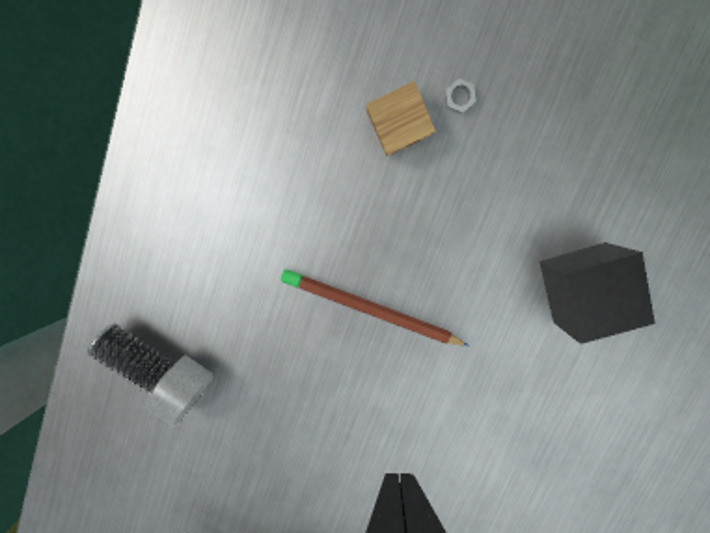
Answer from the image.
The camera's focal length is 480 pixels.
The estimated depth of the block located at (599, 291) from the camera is 205 millimeters.
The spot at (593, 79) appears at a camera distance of 222 millimeters.
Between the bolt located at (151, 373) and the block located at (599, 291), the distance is 211 millimeters.
